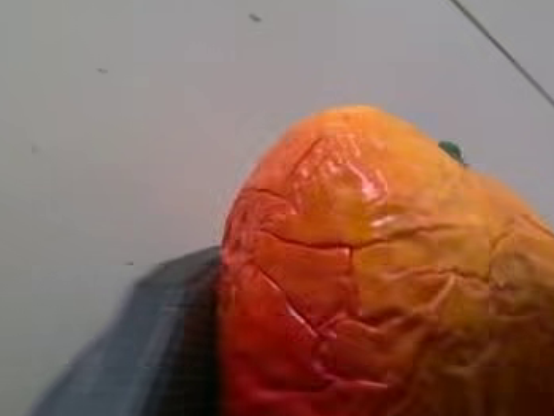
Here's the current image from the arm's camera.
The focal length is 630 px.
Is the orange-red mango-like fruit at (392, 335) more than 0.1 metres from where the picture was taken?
No
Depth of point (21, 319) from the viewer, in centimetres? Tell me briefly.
The estimated depth of point (21, 319) from the camera is 9.2 centimetres.
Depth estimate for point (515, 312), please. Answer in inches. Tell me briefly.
The distance from the camera to point (515, 312) is 2.9 inches.
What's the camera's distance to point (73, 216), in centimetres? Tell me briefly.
Point (73, 216) has a depth from the camera of 10.5 centimetres.
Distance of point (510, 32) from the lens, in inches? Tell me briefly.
From where the picture was taken, point (510, 32) is about 7.6 inches away.
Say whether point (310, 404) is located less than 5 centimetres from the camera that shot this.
No
